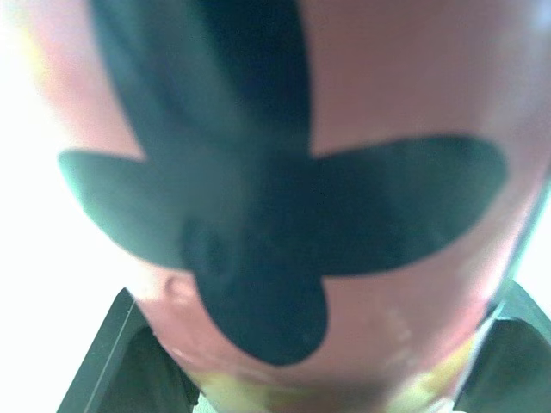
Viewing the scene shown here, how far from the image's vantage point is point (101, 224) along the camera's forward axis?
0.076m

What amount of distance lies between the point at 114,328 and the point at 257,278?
0.108ft

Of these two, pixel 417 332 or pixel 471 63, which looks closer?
pixel 471 63

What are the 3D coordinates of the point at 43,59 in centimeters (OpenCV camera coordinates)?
(-4.3, -2.7, 6.2)

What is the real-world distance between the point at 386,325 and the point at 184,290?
45 mm

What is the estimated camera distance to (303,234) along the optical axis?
62mm

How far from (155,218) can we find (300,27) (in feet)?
0.144

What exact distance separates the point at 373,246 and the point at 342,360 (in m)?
0.034

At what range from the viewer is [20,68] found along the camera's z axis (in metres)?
0.067

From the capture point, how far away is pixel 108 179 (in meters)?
0.068

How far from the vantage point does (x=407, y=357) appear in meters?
0.082

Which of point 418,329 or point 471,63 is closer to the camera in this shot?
point 471,63

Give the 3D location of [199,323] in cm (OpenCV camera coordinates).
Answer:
(-1.8, 2.8, 8.0)

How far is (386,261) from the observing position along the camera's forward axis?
0.214 feet

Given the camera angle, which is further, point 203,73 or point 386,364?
point 386,364

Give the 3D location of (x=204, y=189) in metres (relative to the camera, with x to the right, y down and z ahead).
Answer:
(-0.013, -0.003, 0.061)

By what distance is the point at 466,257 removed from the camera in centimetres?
7.4

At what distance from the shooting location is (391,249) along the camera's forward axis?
0.210 ft

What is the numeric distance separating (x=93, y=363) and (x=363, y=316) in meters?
0.056

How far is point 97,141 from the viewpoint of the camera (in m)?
0.065
